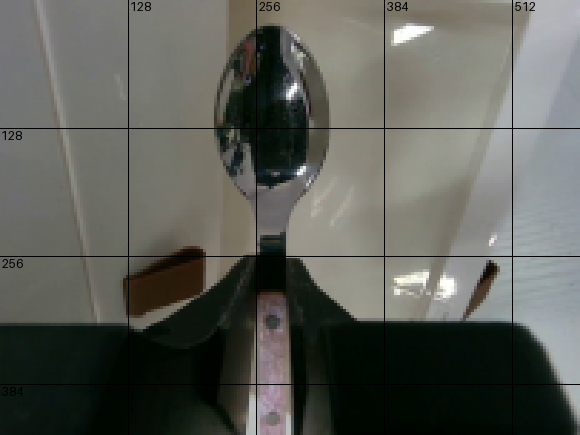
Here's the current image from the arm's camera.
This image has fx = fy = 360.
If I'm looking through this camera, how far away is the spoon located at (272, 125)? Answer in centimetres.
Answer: 11.4 centimeters.
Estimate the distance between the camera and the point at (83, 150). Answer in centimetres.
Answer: 9.8 centimeters.
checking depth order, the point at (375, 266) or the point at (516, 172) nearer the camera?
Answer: The point at (516, 172).
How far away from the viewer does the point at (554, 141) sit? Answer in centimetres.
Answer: 17.0 centimeters.
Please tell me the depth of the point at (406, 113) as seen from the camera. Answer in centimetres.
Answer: 19.6 centimeters.
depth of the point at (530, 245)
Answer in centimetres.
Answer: 19.2 centimeters.
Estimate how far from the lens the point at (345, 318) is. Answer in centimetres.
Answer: 8.3 centimeters.
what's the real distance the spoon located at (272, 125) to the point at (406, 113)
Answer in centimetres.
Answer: 11.1 centimeters.
